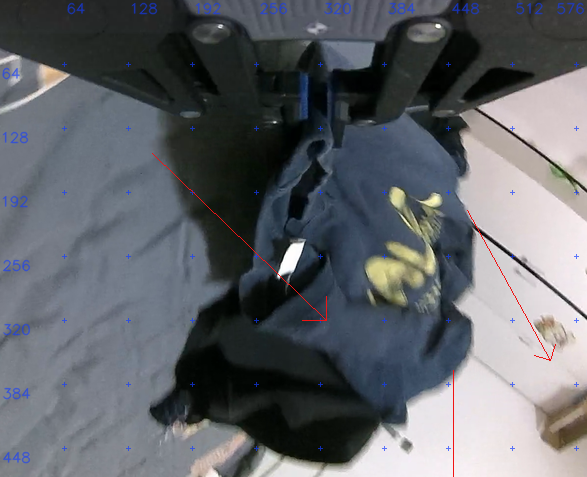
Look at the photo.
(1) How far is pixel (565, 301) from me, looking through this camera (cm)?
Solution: 153.4 centimeters
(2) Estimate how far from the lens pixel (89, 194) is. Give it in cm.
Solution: 17.9 centimeters
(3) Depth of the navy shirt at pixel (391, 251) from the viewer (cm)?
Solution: 33.5 centimeters
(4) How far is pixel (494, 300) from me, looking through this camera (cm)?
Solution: 186.3 centimeters
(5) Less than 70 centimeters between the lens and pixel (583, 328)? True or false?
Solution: False
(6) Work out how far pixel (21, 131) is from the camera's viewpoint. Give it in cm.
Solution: 12.7 centimeters
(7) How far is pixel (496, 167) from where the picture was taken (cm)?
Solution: 159.8 centimeters
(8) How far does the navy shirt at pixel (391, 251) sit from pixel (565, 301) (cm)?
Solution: 182.1 centimeters
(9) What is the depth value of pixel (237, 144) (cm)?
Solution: 24.9 centimeters
